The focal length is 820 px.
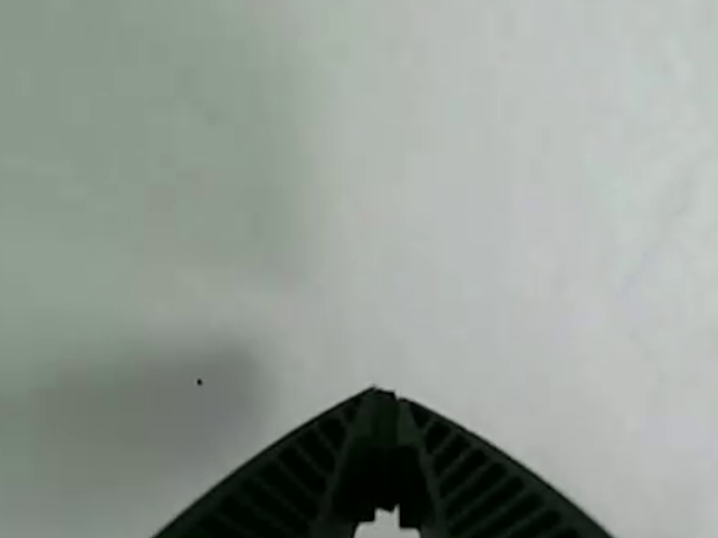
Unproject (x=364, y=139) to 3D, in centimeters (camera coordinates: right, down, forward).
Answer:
(0.1, -2.1, 13.6)

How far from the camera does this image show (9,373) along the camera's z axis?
0.16 metres

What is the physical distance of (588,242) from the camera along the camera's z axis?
0.14 meters

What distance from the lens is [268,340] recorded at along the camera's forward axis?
154 mm

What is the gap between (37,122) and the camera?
0.448 feet

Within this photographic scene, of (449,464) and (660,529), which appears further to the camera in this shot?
(660,529)

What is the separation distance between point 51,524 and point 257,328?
6.5 centimetres

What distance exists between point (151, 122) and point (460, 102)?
0.05 metres

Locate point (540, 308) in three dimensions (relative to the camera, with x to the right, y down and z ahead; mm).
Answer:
(33, 7, 148)

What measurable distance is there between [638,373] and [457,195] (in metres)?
0.05

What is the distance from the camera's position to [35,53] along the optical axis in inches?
5.17

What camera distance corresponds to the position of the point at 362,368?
156mm

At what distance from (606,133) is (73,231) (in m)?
0.09

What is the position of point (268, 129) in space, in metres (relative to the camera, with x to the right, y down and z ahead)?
(-0.015, -0.022, 0.135)

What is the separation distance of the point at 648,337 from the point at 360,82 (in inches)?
2.77

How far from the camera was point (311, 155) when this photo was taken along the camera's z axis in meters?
0.14

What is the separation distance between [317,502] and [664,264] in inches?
3.07

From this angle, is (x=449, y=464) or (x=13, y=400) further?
(x=13, y=400)

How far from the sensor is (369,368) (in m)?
0.16

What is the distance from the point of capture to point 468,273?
146mm
